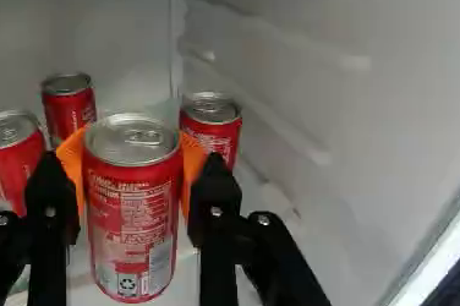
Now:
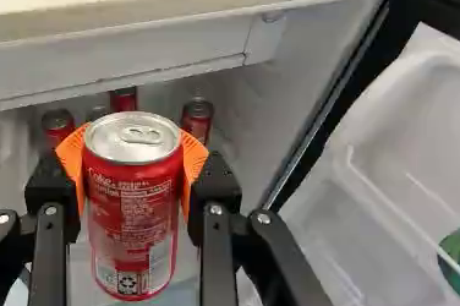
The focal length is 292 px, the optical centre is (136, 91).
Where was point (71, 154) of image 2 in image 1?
moved
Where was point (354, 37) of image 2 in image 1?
out of view
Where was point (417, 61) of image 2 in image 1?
out of view
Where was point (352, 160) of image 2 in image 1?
out of view
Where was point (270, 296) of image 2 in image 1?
on the gripper
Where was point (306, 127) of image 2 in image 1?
out of view
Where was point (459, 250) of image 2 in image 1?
out of view
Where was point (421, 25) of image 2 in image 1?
out of view
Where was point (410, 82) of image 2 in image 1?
out of view
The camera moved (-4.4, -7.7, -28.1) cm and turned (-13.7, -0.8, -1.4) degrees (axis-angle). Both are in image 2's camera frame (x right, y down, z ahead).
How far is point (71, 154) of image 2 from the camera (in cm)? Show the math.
In image 1: it moved, so can't triangulate
Depth by eye ≈ 15.6 cm
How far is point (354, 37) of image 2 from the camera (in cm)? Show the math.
In image 1: out of view, so can't triangulate
Depth by eye ≈ 30.5 cm
